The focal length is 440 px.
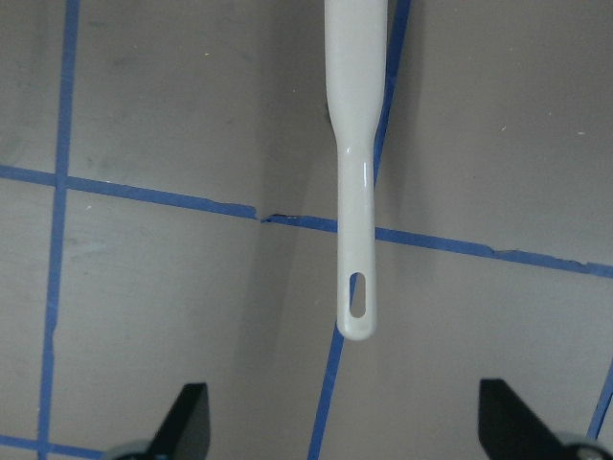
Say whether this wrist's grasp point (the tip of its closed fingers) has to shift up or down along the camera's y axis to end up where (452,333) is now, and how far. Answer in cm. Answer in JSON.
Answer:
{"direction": "down", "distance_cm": 2.8}

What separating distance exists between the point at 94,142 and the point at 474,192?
0.971 feet

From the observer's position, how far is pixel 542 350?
14.64 inches

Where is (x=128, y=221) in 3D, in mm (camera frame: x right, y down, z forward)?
(-146, -4, 351)

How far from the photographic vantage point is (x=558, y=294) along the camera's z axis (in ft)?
1.189

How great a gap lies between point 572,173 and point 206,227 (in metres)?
0.289

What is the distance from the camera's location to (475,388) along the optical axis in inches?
14.93

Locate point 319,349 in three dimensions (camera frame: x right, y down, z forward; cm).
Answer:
(0.6, 10.3, 37.3)

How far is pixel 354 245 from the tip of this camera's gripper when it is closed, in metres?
0.132

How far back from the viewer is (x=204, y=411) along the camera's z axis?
0.456 feet

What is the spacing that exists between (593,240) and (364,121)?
219mm

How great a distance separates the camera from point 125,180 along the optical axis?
1.131 feet

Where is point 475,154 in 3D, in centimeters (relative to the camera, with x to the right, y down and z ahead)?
(12.5, -5.5, 33.9)

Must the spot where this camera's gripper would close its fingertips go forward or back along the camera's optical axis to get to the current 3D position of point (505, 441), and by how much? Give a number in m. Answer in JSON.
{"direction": "back", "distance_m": 0.033}

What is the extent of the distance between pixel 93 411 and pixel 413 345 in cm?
28.3

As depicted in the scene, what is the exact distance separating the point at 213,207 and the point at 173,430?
24.8cm

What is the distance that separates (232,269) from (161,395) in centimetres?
13.0

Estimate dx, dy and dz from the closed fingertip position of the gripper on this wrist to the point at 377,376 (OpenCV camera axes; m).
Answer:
(0.045, 0.067, 0.218)

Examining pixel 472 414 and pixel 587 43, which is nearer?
pixel 587 43

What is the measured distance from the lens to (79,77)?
329mm

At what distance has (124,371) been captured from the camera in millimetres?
377

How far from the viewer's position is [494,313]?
1.200 ft

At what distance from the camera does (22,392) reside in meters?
0.382

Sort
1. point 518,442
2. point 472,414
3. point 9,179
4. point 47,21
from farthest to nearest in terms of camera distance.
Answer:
1. point 472,414
2. point 9,179
3. point 47,21
4. point 518,442

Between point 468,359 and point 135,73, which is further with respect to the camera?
point 468,359

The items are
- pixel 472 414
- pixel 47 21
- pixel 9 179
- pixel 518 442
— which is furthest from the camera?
pixel 472 414
